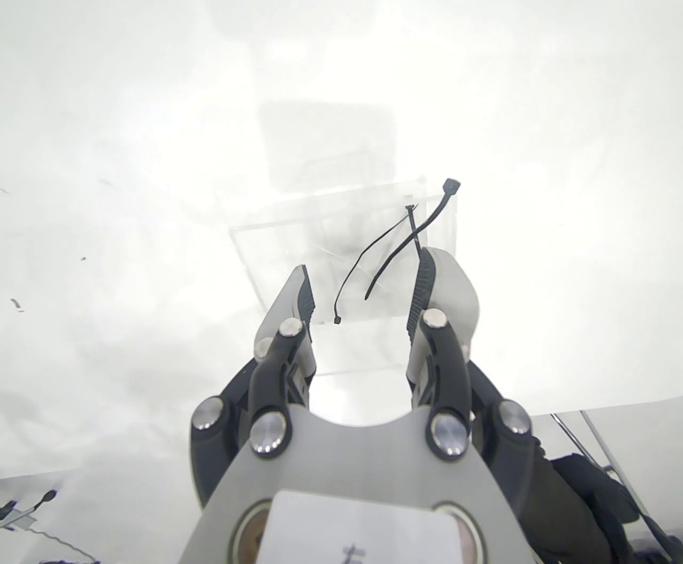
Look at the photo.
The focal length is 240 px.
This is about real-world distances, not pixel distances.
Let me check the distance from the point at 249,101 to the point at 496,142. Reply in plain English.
About 12.3 cm apart.
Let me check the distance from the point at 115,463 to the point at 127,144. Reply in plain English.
About 37.4 cm apart.
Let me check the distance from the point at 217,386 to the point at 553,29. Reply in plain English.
About 31.9 cm apart.
